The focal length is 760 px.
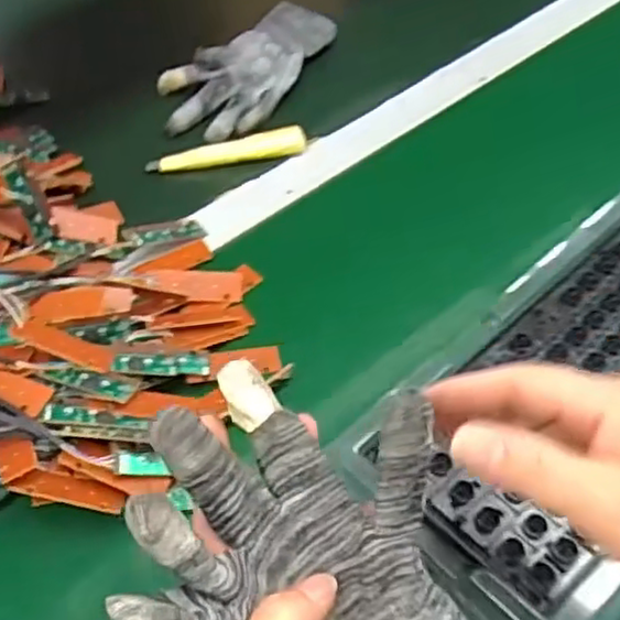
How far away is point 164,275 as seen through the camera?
1.666ft

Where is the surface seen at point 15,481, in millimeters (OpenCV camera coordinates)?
(-157, 92, 395)

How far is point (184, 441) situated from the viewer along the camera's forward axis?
27.8cm

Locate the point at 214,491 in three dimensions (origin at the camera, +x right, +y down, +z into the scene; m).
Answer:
(-0.037, 0.069, 0.286)

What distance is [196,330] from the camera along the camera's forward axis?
0.485 m

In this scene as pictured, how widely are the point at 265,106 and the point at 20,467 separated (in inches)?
14.12

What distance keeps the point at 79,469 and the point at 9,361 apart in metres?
0.078

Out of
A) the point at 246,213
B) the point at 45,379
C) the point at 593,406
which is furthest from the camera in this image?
the point at 246,213

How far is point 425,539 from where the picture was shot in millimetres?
397

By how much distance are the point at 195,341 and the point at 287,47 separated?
32.3 cm

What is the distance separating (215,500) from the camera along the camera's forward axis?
0.288m

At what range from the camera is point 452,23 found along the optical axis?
1.811 meters

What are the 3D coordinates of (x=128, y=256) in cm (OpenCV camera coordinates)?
(-12.9, -3.8, 53.6)

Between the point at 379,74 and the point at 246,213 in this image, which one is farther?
the point at 379,74

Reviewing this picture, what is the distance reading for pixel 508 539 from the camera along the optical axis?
0.393 metres

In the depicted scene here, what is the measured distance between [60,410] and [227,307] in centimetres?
13.7

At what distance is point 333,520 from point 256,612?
0.154 feet

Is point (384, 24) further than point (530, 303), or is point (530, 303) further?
point (384, 24)

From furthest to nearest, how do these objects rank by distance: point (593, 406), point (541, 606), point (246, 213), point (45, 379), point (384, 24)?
point (384, 24) > point (246, 213) > point (45, 379) > point (541, 606) > point (593, 406)

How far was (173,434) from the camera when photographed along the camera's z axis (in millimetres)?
276

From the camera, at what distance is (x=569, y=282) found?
0.502m

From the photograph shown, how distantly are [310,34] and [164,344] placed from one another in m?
0.348

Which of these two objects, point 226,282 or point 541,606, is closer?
point 541,606
